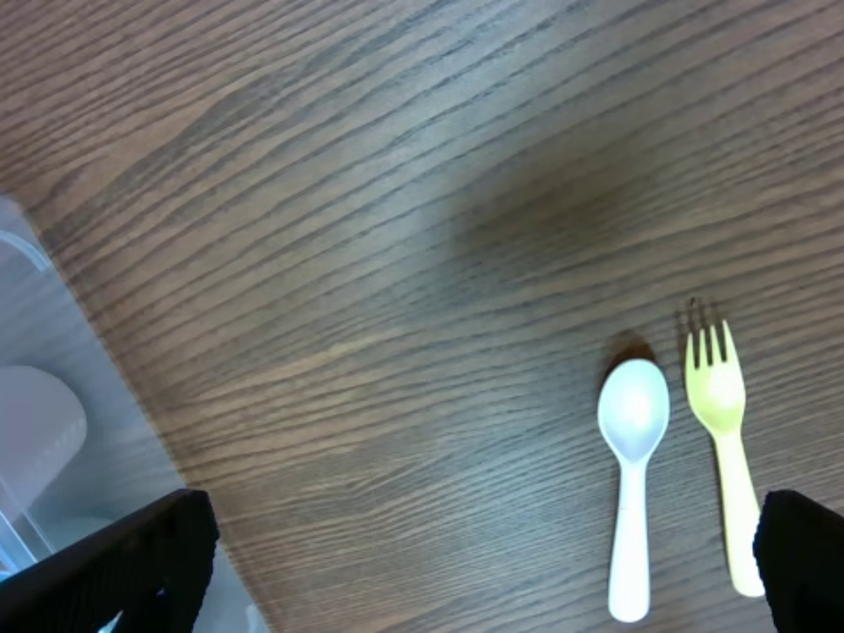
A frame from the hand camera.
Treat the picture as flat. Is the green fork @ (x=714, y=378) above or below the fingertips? In the picture, the green fork @ (x=714, y=378) is above the fingertips.
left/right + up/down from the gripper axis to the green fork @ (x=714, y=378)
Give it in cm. To line the gripper up with the green fork @ (x=714, y=378) in its own frame, it should move 10.7 centimeters to the right and 6.3 centimeters down.
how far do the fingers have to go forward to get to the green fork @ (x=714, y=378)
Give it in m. About 0.152 meters along the axis.
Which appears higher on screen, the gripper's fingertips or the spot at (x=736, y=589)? In the camera image, the gripper's fingertips appear higher than the spot at (x=736, y=589).
